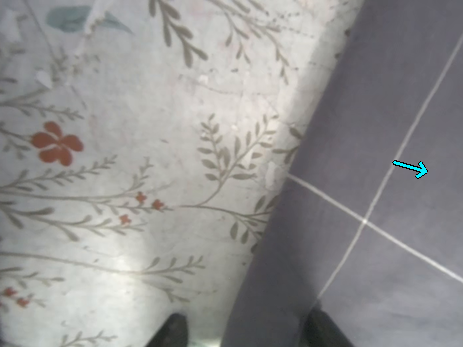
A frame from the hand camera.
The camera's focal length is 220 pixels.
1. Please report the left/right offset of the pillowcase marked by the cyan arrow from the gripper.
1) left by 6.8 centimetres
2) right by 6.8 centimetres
2
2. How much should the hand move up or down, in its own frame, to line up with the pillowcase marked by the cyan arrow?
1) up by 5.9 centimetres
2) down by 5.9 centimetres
1
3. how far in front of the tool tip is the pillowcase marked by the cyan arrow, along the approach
1.6 centimetres.
